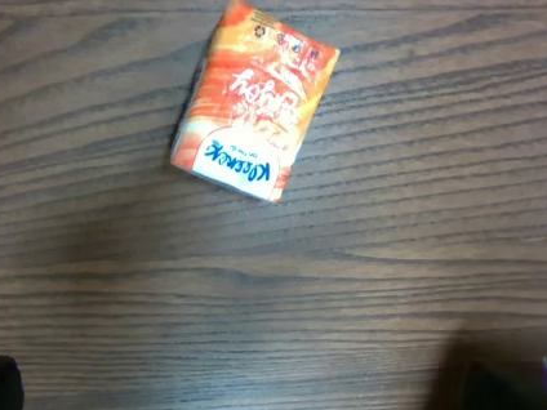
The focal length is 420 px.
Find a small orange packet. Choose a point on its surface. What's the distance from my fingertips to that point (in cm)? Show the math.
Where the fingertips would meet: at (229, 381), depth ≈ 9.5 cm
Small orange packet: at (267, 66), depth ≈ 17.9 cm
Ahead = object depth − fingertip depth = 17.9 − 9.5 = 8.4 cm
Right of the fingertips ≈ 1.6 cm
Down from the fingertips ≈ -10.5 cm
Total distance = √(ahead² + right² + down²) = √(8.4² + 1.6² + (-10.5)²) = 13.5 cm
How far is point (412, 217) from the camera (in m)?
0.226
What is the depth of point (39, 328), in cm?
22.1
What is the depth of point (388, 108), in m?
0.216
